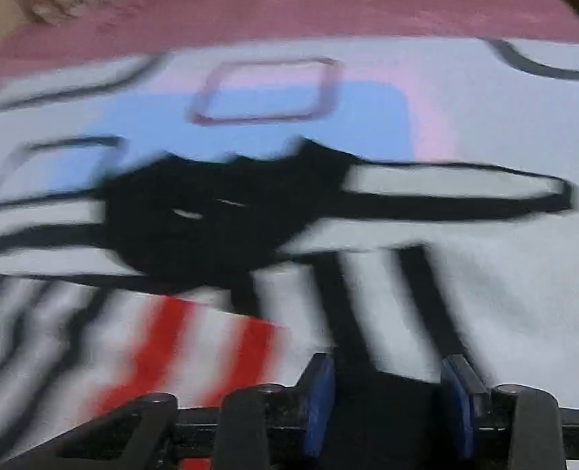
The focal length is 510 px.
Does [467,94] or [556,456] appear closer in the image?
[556,456]

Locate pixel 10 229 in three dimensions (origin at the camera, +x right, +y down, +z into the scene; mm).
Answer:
(-182, -4, 292)

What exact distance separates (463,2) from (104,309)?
1380mm

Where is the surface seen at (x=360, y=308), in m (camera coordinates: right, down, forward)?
(0.029, 0.031, 0.207)

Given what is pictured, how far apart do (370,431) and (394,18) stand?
122.9 cm

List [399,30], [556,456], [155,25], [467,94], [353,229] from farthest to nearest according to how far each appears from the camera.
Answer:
[155,25] → [399,30] → [467,94] → [353,229] → [556,456]

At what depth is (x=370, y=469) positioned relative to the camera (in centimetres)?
13.7

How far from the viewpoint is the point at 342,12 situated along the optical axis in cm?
126.0

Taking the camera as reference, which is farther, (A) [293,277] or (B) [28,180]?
(B) [28,180]

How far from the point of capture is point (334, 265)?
0.226 m

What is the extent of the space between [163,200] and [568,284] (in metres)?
0.224

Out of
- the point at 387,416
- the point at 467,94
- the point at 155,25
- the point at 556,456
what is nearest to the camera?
the point at 556,456

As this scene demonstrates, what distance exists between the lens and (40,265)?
0.265 meters

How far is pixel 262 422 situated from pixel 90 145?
33.5 cm

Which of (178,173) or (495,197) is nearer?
(495,197)

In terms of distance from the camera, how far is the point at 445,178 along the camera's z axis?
269 mm

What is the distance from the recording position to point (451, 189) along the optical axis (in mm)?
263

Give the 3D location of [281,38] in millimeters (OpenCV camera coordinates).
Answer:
(-32, -467, 1152)

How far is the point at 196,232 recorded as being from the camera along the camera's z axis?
0.267 meters

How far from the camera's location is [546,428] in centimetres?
7.2

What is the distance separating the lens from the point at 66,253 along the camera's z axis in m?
0.270

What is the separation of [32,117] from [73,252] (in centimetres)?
23.1

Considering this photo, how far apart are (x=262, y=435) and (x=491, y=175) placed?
23.1cm
